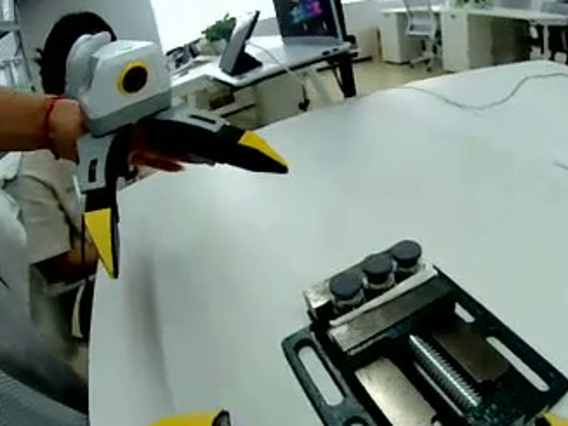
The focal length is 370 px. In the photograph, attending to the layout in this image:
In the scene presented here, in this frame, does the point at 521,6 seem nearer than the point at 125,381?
No

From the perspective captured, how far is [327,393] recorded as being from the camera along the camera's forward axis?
0.712 feet

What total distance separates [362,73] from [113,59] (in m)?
4.046

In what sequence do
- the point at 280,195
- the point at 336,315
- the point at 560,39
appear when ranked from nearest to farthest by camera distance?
the point at 336,315
the point at 280,195
the point at 560,39

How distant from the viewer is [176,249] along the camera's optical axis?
41.8 centimetres

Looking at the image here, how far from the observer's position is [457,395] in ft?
0.510

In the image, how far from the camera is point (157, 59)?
0.267 meters

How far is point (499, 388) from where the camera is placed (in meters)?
0.157

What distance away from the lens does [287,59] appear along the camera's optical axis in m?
0.732

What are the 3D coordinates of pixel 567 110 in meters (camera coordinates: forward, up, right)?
(0.501, 0.202, 0.493)

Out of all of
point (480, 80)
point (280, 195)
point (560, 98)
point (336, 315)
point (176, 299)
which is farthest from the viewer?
point (480, 80)

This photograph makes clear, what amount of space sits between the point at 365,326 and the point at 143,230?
374 mm

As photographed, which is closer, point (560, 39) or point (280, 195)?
point (280, 195)

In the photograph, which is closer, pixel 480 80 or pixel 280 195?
pixel 280 195

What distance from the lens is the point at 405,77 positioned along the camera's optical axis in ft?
11.352

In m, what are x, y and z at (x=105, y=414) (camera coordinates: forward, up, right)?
(0.246, -0.156, -0.158)

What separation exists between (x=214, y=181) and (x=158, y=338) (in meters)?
0.288

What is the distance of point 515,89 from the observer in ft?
2.034

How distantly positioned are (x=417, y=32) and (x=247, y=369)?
4092mm

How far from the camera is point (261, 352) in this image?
26.4cm

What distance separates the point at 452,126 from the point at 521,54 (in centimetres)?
371.1

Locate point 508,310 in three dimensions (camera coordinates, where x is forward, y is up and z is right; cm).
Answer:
(22.5, -7.1, 16.1)

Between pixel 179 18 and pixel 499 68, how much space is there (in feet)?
12.462
